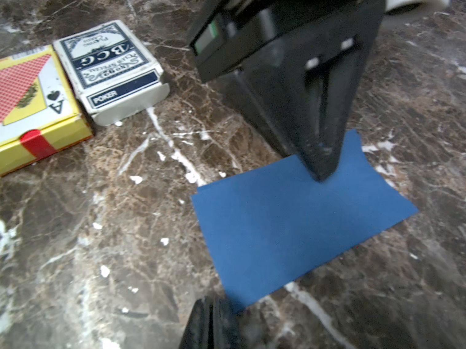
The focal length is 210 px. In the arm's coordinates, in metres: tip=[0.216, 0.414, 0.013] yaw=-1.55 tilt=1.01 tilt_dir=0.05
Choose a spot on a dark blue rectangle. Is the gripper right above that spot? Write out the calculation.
Dark blue rectangle: pixel (120, 91)
Spot straight below the gripper: (210, 307)
Error right in the image ≈ -0.067 m
Error up in the image ≈ 0.131 m
Image right, in the arm's axes = (cos(yaw), sin(yaw)) = (cos(-1.55), sin(-1.55)) = (0.021, -1.000)
Image up, in the arm's axes = (-sin(yaw), cos(yaw)) = (1.000, 0.021)
Move = error right * image right + error up * image up = -0.067 * (0.021, -1.000) + 0.131 * (1.000, 0.021) = (0.130, 0.070) m
New position = tip + move = (0.216, 0.414) + (0.130, 0.070) = (0.346, 0.484) m
Length of the move = sqrt(0.130^2 + 0.070^2) = 0.148 m
Lined up (within 0.02 m)? 0.148 >= 0.02, so no
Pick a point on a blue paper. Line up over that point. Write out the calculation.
Blue paper: pixel (279, 221)
Spot straight below the gripper: (210, 307)
Error right in the image ≈ 0.041 m
Error up in the image ≈ 0.041 m
Image right, in the arm's axes = (cos(yaw), sin(yaw)) = (cos(-1.55), sin(-1.55)) = (0.021, -1.000)
Image up, in the arm's axes = (-sin(yaw), cos(yaw)) = (1.000, 0.021)
Move = error right * image right + error up * image up = 0.041 * (0.021, -1.000) + 0.041 * (1.000, 0.021) = (0.042, -0.040) m
New position = tip + move = (0.216, 0.414) + (0.042, -0.040) = (0.258, 0.374) m
Length of the move = sqrt(0.042^2 + (-0.040)^2) = 0.058 m
Lined up already (within 0.02 m)? 0.058 >= 0.02, so no
